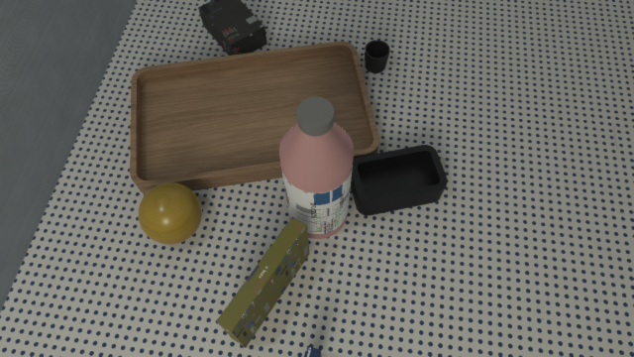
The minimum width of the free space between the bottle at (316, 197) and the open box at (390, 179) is 1.0 centimetres.
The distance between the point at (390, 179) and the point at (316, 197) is 14.9 centimetres.
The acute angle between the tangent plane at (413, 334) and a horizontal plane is 0 deg.
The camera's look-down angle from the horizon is 62 deg.
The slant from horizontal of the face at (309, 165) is 62 deg.
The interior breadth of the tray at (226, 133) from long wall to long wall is 16.1 centimetres.
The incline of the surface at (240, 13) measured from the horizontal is 0 deg.
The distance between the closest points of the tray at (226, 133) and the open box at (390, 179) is 0.5 centimetres.
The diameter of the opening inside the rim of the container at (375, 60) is 2.9 centimetres.
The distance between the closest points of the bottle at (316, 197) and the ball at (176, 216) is 9.3 centimetres.
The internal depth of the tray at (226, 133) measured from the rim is 2.1 centimetres.
